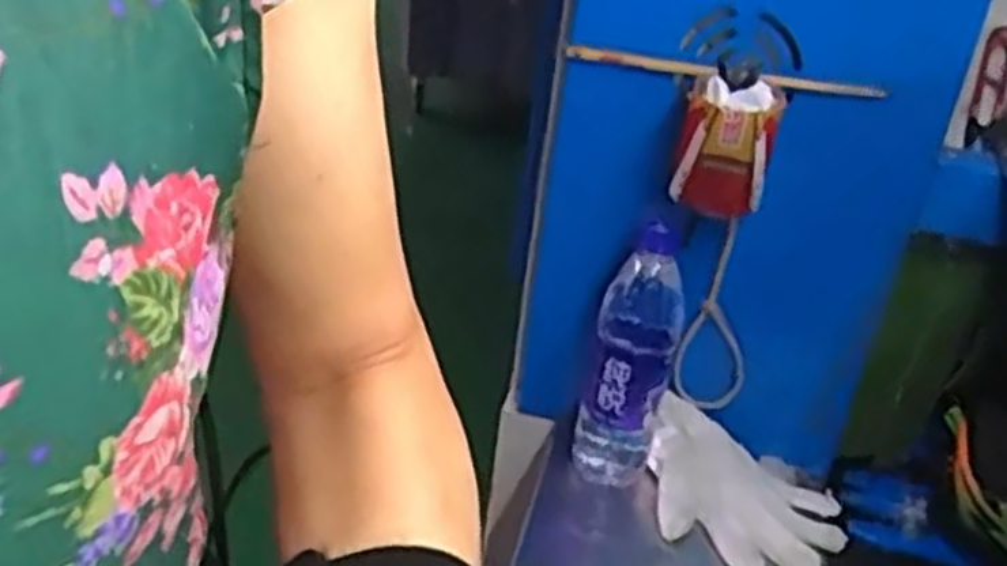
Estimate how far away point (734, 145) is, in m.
0.719
